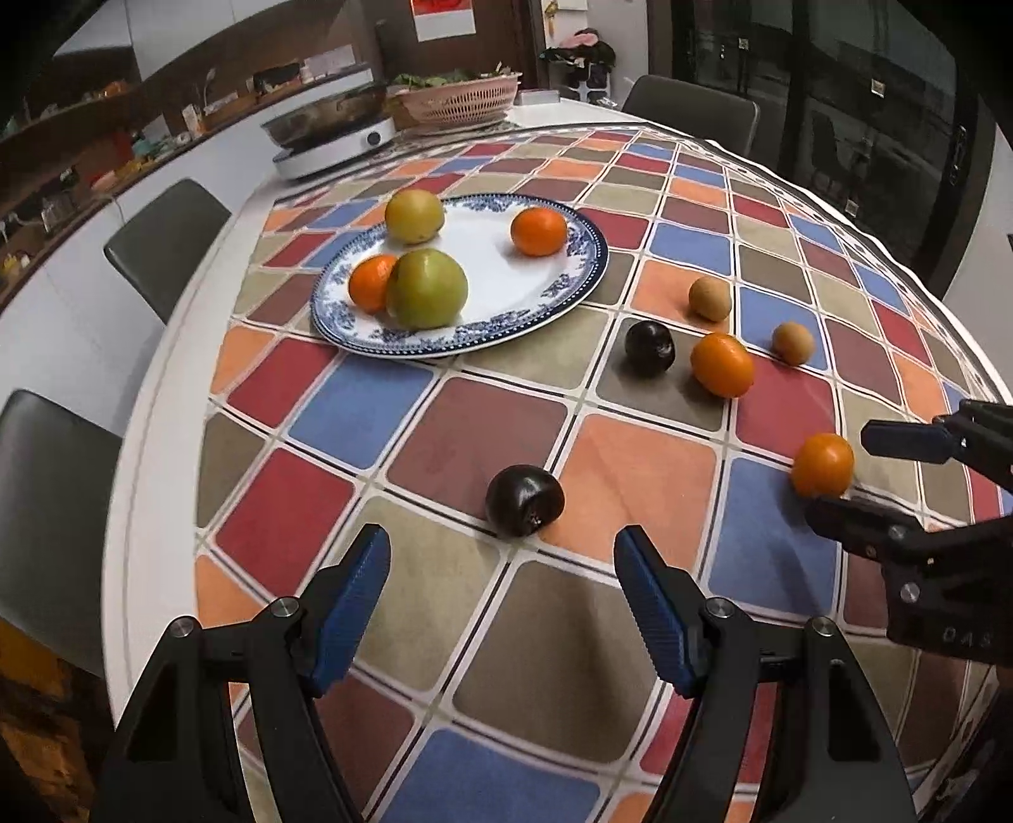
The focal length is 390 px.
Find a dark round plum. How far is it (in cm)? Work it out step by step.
Position in the image: (525, 499)
Edges: (487, 517), (558, 481)
Size in the image = √((558 − 487)² + (517 − 481)²) = 80 px
True size ≈ 2.9 cm
Distance from the camera = focal length × true size ÷ size in the image = 390 × 2.9 ÷ 80 = 14.1 cm
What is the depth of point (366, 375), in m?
0.213
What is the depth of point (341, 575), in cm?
8.9
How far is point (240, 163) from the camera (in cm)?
110.3
